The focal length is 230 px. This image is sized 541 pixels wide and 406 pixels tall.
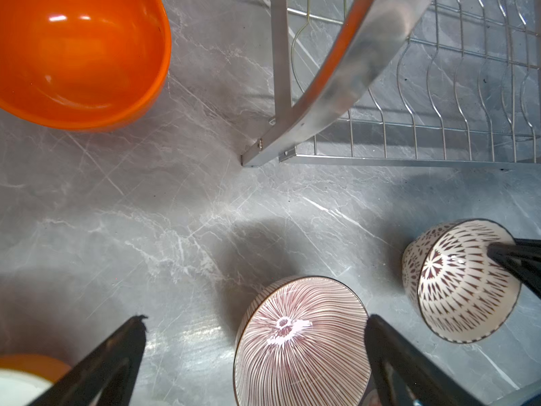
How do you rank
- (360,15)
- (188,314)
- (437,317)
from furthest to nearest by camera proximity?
(437,317)
(188,314)
(360,15)

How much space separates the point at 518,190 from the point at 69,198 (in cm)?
54.4

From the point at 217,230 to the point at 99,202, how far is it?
9.5 centimetres

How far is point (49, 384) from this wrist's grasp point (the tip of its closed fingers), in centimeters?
12.5

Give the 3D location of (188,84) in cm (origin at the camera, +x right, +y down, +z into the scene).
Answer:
(-7.4, -9.8, 19.6)

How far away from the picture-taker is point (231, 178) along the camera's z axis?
0.682 feet

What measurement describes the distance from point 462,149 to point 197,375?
0.395 m

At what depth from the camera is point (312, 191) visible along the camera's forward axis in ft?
0.776

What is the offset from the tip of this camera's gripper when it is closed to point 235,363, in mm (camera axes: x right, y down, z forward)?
(-17, 49, 52)

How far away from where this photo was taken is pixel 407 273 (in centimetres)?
24.5

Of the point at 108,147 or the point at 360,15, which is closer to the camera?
the point at 360,15

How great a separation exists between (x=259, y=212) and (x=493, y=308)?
25.7 cm

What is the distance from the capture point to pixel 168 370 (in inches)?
7.37

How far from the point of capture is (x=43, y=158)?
0.159m

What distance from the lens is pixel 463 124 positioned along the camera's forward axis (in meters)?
0.315

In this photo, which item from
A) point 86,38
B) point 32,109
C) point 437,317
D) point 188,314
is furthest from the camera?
point 437,317

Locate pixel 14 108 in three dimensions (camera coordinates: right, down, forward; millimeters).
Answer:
(-134, -46, 110)

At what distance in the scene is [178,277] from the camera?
191mm

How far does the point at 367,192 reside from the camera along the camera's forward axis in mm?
260

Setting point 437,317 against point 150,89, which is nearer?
point 150,89

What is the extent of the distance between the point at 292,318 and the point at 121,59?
241 millimetres

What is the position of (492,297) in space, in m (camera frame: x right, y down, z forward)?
(0.228, 0.091, 0.251)

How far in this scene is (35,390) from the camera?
0.382 ft

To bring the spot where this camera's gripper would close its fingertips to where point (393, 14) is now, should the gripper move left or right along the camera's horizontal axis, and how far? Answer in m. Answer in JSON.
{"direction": "right", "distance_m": 0.041}

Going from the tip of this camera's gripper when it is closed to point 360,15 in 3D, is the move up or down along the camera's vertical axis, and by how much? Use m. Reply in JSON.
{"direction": "up", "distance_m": 0.100}

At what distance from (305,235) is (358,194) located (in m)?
0.076

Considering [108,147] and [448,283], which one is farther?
[448,283]
